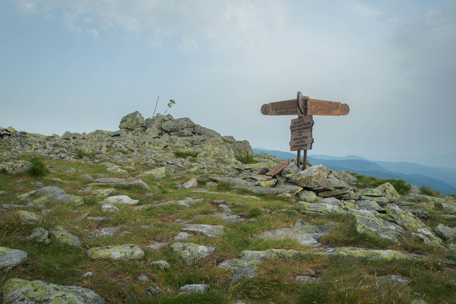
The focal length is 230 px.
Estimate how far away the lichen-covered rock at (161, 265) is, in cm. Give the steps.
Endpoints: (150, 265), (169, 265)
Real size ≈ 32.9 cm
Apparent size = 169 − 150 = 19 px
Depth = focal length × real size ÷ apparent size = 230 × 32.9 ÷ 19 = 398.3 cm
